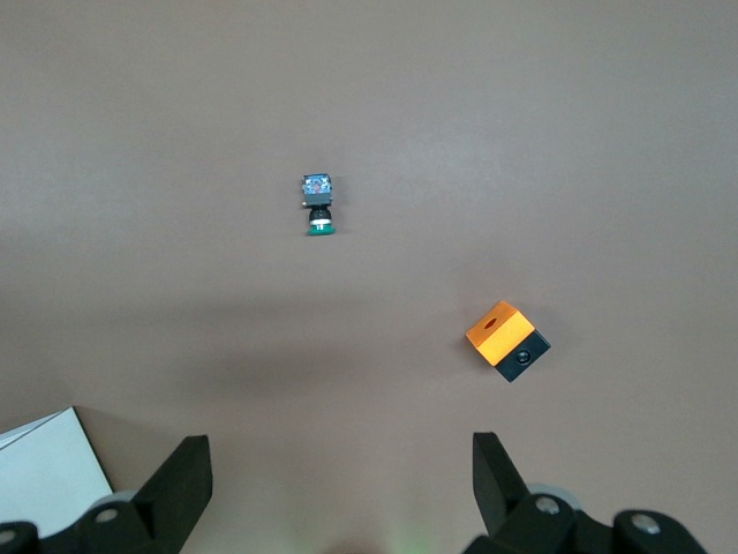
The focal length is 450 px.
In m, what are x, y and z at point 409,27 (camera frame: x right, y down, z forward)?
(0.050, -0.330, 0.582)

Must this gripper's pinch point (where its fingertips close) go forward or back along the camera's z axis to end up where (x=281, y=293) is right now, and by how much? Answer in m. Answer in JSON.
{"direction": "forward", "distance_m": 0.471}

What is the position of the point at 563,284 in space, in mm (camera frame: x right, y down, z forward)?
(270, 8, 627)

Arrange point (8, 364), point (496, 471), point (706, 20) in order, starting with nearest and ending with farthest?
1. point (496, 471)
2. point (706, 20)
3. point (8, 364)

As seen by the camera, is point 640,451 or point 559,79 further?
point 640,451

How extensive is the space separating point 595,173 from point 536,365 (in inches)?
11.00

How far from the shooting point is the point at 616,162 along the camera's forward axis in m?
0.603

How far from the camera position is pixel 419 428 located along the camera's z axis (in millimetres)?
659

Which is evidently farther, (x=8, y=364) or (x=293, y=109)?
(x=8, y=364)

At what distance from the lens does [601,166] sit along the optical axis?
23.77 inches

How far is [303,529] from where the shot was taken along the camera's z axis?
2.247 feet

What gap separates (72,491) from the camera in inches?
23.60

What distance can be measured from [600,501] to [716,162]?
516 millimetres

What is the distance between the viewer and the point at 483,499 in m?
0.133

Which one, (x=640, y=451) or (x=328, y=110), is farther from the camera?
(x=640, y=451)

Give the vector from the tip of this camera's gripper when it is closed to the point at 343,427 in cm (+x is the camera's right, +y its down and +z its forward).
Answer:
(-3.2, 16.1, 49.7)

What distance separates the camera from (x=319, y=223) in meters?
0.593

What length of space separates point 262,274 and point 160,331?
173 mm

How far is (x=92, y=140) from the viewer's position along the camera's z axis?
608mm

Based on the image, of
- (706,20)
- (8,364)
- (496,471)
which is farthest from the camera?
(8,364)

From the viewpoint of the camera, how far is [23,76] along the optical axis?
1.960 feet

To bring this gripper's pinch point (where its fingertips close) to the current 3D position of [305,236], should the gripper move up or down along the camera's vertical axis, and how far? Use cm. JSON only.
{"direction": "up", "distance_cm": 11.9}

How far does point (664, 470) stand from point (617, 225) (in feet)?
1.240

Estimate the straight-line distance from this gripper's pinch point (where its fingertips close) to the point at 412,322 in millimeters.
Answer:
479

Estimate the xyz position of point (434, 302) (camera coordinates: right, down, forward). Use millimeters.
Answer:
(88, 34, 633)

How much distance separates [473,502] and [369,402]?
22.5cm

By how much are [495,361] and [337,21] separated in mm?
487
